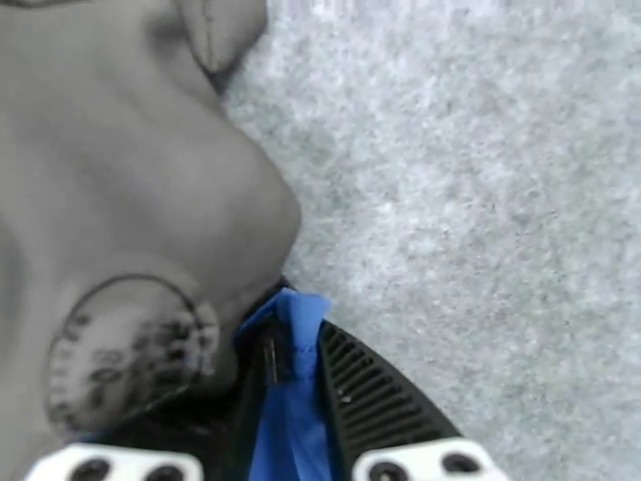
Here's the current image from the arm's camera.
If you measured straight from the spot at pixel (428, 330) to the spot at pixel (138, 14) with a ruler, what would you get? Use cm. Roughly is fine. 10cm or so.
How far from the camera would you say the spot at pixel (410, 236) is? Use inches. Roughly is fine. Somewhere near 5in.
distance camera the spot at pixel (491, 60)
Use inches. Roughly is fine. Depth: 4in.
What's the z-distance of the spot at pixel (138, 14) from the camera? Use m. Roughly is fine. Roughly 0.09m.
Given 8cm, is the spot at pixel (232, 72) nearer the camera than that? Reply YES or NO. NO.
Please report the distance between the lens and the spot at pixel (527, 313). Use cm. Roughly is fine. Estimated at 13cm.
